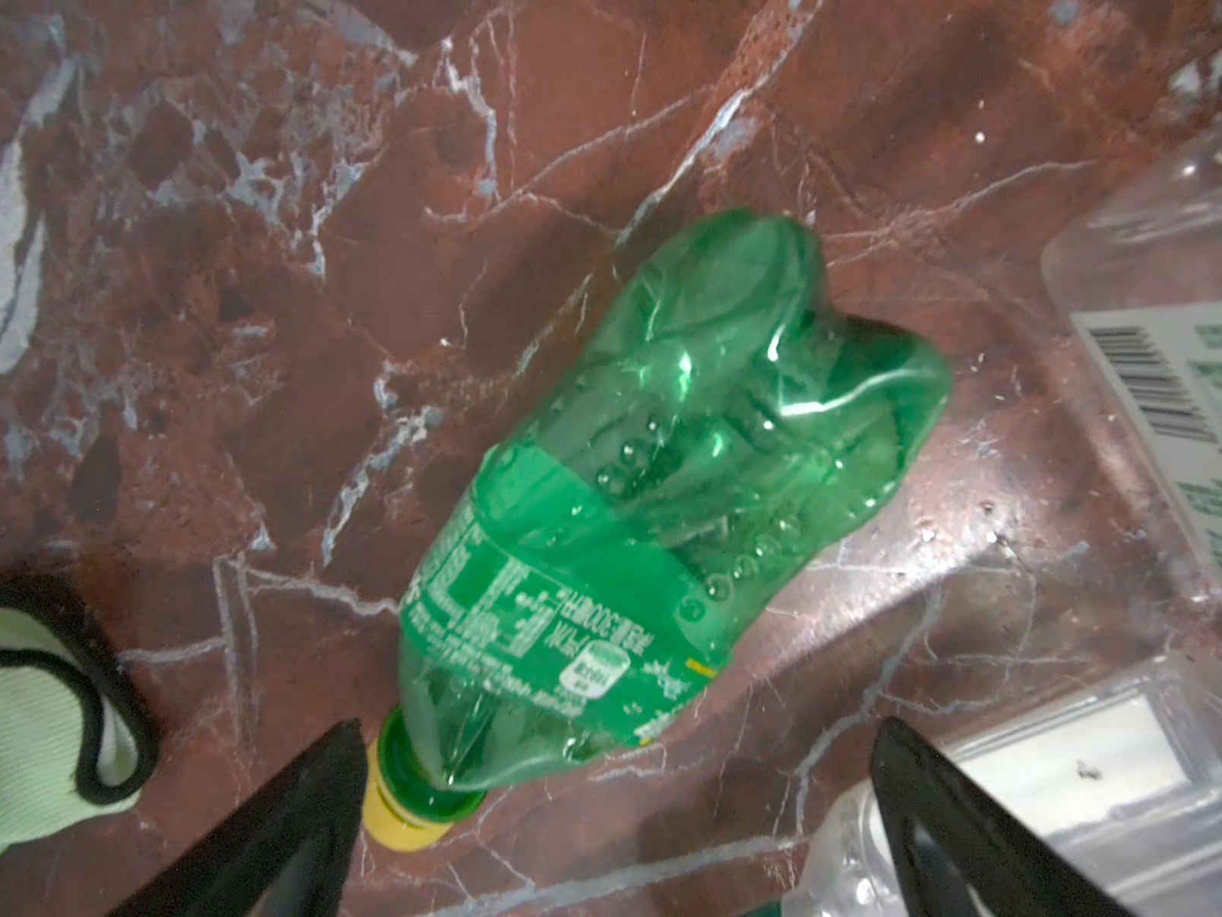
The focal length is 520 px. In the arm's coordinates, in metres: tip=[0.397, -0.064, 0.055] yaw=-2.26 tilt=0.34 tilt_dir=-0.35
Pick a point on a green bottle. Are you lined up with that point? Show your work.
Green bottle: at (736, 422)
Going straight down, the gripper lands at: (623, 697)
Gap right in the image ≈ 0.020 m
Gap up in the image ≈ 0.057 m
Image right, in the arm's axes = (cos(yaw), sin(yaw)) = (cos(-2.26), sin(-2.26)) = (-0.636, -0.772)
Image up, in the arm's axes = (-sin(yaw), cos(yaw)) = (0.772, -0.636)
Move = gap right × image right + gap up × image up = 0.020 × (-0.636, -0.772) + 0.057 × (0.772, -0.636) = (0.031, -0.052) m
Goal = tip + move = (0.397, -0.064) + (0.031, -0.052) = (0.428, -0.116) m
Length of the move = √(0.031² + (-0.052)²) = 0.061 m
Lined up (within 0.02 m)? 0.061 ≥ 0.02, so no
